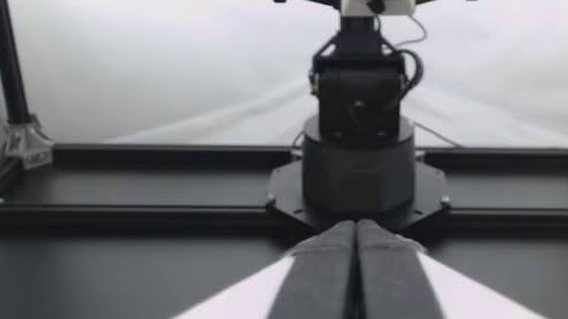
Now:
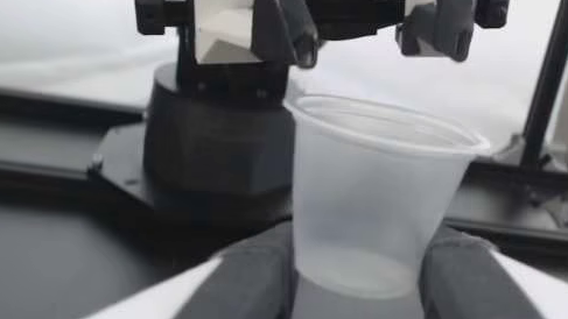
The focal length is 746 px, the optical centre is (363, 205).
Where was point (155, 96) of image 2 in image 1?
[305, 144]
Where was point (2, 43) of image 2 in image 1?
[172, 105]
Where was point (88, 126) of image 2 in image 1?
[252, 167]
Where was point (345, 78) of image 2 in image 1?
[443, 94]
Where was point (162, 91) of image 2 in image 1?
[310, 141]
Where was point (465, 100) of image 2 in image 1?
[546, 101]
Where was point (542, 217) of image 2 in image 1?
out of view
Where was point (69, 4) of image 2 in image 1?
[218, 67]
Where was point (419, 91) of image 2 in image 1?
[506, 97]
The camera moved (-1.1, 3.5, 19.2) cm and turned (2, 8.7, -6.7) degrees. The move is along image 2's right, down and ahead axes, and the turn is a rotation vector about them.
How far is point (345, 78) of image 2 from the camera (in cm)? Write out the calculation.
Same point in image 1: (443, 94)
Lens distortion: small
Corrected for the turn = (443, 94) rotated by (-2, -8.7, 6.7) degrees = (340, 124)
Shift in y = 124 - 78 = 46 px
Pixels from centre = 124 - 205 = -81 px
Depth = (focal length * move down - pixels from centre * move ahead) / shift = (746 * 3.5 - (-81) * 19.2) / 46 = (2611 - (-1555.2)) / 46 = 4166.2 / 46 = 90.6 cm
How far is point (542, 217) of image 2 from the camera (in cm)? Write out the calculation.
Same point in image 1: out of view, so can't triangulate
Depth by eye ≈ 71.3 cm
